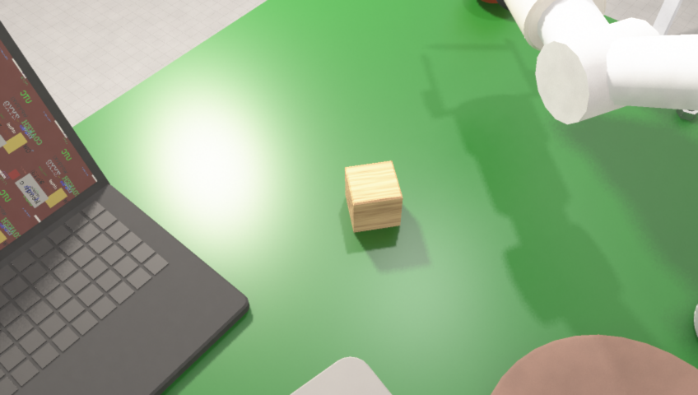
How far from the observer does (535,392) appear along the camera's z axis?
48.6cm

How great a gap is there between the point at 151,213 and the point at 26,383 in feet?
0.61

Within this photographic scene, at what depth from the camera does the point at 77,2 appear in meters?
2.01

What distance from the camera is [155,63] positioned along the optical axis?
1.82m

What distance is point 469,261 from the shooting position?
1.884 ft

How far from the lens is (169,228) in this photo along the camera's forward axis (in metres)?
0.60

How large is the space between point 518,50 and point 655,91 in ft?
1.13

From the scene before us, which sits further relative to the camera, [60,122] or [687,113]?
[687,113]

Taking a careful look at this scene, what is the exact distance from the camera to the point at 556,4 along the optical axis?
0.52m

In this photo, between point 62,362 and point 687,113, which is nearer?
point 62,362

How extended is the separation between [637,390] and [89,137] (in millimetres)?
584

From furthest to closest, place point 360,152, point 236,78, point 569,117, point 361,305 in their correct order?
point 236,78 → point 360,152 → point 361,305 → point 569,117

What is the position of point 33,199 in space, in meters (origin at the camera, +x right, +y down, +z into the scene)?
(-0.290, 0.002, 0.573)

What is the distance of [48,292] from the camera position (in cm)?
54.5

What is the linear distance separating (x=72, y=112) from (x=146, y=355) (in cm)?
138.0

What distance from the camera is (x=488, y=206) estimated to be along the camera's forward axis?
61.2 centimetres

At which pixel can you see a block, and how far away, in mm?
(373, 196), 564 mm

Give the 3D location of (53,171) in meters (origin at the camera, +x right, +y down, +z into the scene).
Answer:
(-0.275, -0.024, 0.580)
